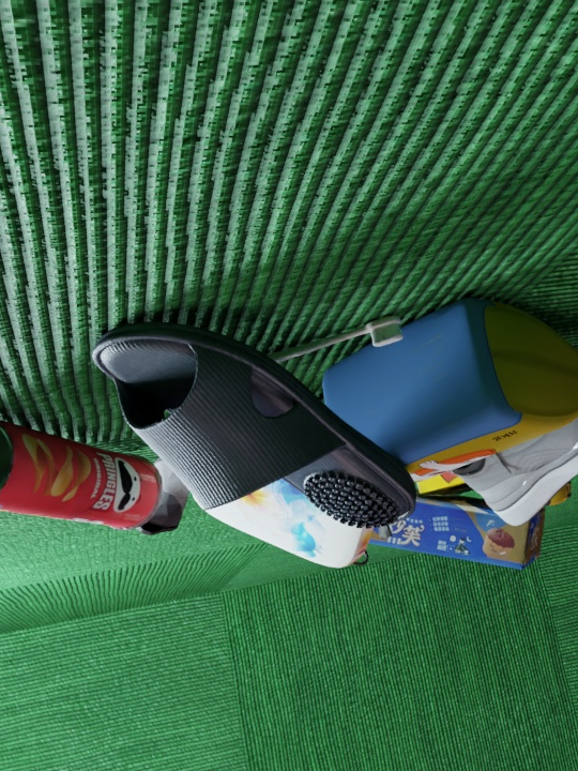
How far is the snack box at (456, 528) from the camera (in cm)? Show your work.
Opposite edges: (375, 530), (537, 557)
Actual size across the view: about 21.1 cm
Size in the image = sqrt((537 - 375)^2 + (557 - 530)^2) = 164 px
Focal length: about 980 px
Distance from the camera = focal length * actual size / size in the image = 980 * 21.1 / 164 = 126.1 cm
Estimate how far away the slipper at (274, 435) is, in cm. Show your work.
Opposite edges: (119, 327), (368, 528)
Actual size across the view: about 21.6 cm
Size in the image = sqrt((368 - 119)^2 + (528 - 327)^2) = 320 px
Distance from the camera = focal length * actual size / size in the image = 980 * 21.6 / 320 = 66.2 cm
